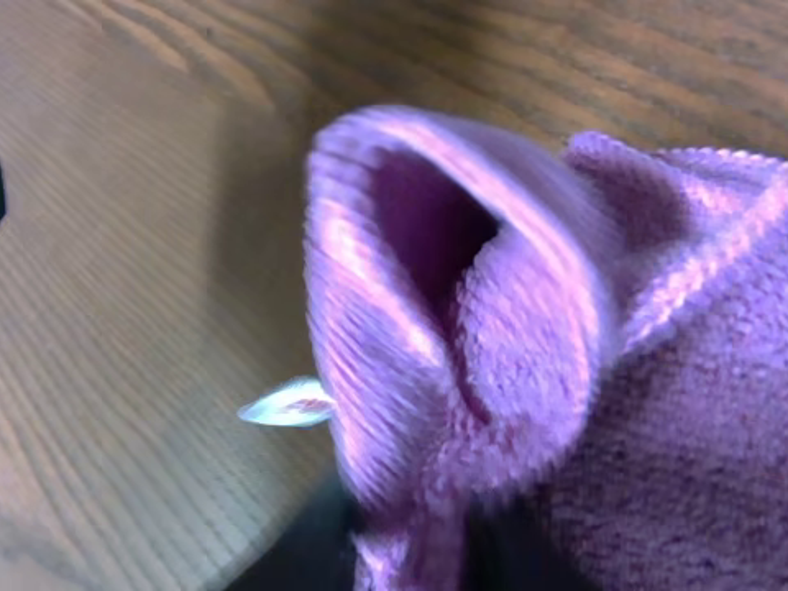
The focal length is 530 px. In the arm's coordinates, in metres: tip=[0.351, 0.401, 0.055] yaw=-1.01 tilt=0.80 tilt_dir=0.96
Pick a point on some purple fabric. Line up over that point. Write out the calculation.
Purple fabric: pixel (688, 312)
Going straight down, the gripper lands at: (410, 488)
Offset right in the image ≈ 0.052 m
Offset up in the image ≈ 0.036 m
Image right, in the arm's axes = (cos(yaw), sin(yaw)) = (cos(-1.01), sin(-1.01)) = (0.532, -0.847)
Image up, in the arm's axes = (-sin(yaw), cos(yaw)) = (0.847, 0.532)
Move = offset right × image right + offset up × image up = 0.052 × (0.532, -0.847) + 0.036 × (0.847, 0.532) = (0.058, -0.025) m
New position = tip + move = (0.351, 0.401) + (0.058, -0.025) = (0.409, 0.376) m
Distance to move = √(0.058² + (-0.025)²) = 0.063 m
Already lined up (within 0.02 m)? 0.063 ≥ 0.02, so no
